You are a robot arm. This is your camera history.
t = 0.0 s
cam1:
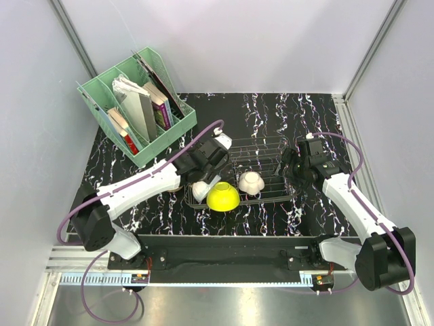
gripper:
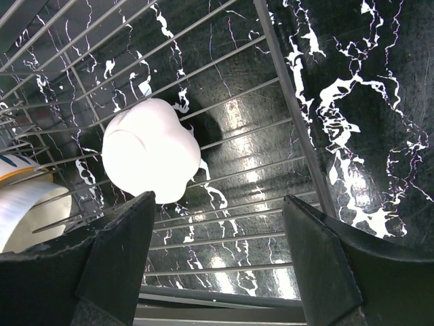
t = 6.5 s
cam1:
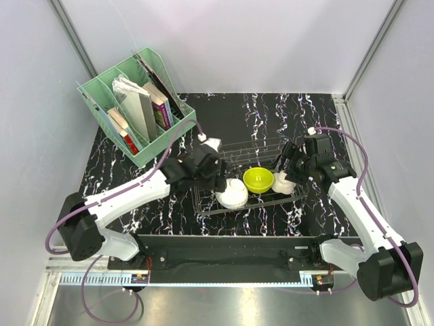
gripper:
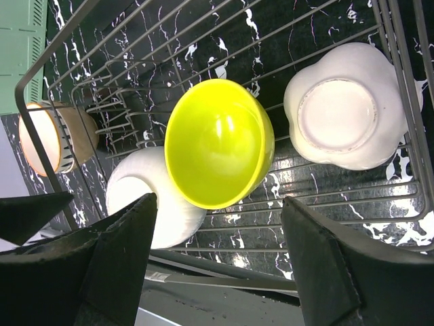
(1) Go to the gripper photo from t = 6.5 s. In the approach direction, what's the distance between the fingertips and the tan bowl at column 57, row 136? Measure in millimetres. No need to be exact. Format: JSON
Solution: {"estimate_mm": 190}
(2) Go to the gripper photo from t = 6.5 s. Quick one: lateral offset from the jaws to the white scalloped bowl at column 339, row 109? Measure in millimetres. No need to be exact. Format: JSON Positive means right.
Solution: {"right_mm": 84}
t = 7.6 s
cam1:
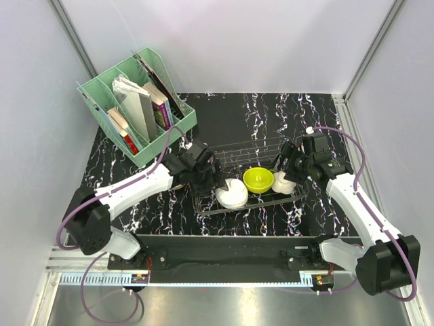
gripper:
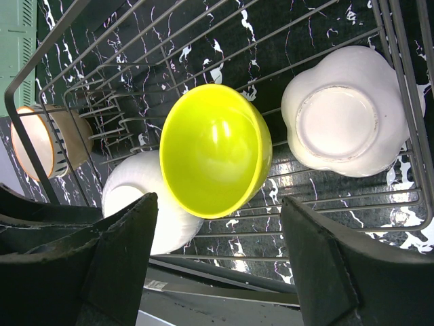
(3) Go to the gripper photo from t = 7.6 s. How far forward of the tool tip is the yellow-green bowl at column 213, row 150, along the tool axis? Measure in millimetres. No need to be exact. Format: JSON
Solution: {"estimate_mm": 97}
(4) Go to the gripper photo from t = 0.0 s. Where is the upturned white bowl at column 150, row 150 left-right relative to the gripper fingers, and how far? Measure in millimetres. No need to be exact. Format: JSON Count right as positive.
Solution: {"right_mm": -52}
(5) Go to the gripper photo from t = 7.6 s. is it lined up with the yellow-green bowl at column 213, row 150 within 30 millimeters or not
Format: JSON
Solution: {"estimate": false}
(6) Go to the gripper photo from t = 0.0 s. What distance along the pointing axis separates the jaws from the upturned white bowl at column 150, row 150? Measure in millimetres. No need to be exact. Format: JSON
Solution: {"estimate_mm": 63}
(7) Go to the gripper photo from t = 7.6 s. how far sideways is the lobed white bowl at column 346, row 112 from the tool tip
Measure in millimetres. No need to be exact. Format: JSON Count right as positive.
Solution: {"right_mm": 84}
